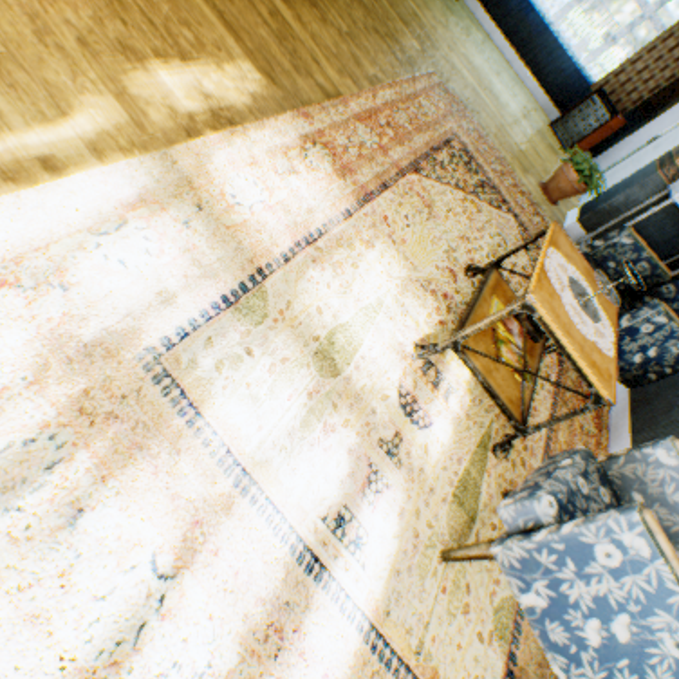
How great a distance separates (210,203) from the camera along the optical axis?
2593 millimetres

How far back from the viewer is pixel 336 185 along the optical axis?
3.55 meters

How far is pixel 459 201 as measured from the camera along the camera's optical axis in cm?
501

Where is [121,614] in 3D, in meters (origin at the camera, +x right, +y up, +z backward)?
(-0.59, -0.74, -1.52)

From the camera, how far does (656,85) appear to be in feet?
31.8

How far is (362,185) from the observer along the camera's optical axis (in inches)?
150

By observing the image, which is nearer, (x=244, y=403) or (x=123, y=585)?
(x=123, y=585)

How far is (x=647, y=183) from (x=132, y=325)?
6.58 m

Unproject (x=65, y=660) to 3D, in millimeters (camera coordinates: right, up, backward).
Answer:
(-671, -783, -1366)

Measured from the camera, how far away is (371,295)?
127 inches

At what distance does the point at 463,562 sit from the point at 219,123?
249cm

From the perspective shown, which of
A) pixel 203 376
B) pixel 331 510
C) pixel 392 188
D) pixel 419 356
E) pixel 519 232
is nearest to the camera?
pixel 203 376

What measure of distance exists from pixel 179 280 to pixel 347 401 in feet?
3.06

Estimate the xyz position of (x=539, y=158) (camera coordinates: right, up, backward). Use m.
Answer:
(2.74, 2.53, -8.29)

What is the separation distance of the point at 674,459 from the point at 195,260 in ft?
7.49

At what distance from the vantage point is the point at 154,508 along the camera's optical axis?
1726 millimetres

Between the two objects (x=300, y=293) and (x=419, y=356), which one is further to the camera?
(x=419, y=356)

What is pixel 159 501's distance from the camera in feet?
5.77

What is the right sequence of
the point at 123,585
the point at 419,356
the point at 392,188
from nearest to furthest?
1. the point at 123,585
2. the point at 419,356
3. the point at 392,188

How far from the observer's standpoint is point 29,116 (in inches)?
83.0

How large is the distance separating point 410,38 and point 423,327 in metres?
4.51

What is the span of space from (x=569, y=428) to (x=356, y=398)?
2.31 m

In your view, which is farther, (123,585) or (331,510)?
(331,510)
